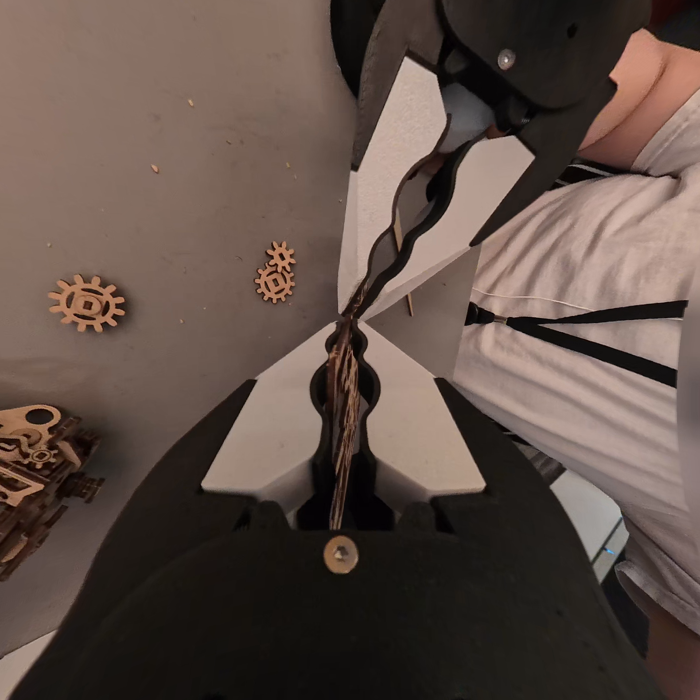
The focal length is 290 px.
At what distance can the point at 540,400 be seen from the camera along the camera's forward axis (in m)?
0.335

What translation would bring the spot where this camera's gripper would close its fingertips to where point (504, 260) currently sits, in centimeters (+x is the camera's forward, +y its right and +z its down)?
(19.8, 18.5, -9.2)

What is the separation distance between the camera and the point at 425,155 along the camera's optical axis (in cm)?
11.9

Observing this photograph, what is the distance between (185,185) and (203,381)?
0.399ft

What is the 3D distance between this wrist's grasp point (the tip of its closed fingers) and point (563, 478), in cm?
332.8

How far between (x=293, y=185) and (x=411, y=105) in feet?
0.347

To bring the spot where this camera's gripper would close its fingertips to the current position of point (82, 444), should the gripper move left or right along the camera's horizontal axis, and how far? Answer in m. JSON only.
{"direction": "left", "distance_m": 0.147}

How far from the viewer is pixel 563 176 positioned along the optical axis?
389 mm

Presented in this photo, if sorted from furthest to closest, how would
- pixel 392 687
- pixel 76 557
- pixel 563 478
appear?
pixel 563 478, pixel 76 557, pixel 392 687

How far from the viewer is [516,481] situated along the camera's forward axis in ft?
0.214

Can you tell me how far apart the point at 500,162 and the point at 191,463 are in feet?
0.498

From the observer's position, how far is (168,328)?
0.595ft

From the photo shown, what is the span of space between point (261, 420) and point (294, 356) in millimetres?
31

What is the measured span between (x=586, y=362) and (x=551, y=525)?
0.320m

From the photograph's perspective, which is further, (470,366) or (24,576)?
(470,366)

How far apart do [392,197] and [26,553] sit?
0.216 metres

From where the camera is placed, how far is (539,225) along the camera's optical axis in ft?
1.109

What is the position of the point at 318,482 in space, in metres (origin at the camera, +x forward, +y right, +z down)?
(0.076, -0.008, 0.034)

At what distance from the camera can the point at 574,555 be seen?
0.175 feet

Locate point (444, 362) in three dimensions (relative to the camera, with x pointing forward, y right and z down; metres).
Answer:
(0.369, 0.118, 0.016)

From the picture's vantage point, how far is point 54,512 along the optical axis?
139mm

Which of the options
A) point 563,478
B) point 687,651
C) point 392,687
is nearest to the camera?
point 392,687

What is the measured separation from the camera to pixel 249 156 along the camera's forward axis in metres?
0.177

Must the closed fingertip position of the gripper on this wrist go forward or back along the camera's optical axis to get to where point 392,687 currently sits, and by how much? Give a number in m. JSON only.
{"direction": "back", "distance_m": 0.115}

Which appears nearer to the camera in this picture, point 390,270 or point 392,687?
point 392,687

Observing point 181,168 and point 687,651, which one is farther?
point 687,651

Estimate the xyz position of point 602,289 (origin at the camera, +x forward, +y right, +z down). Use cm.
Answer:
(28.7, 24.7, -5.9)
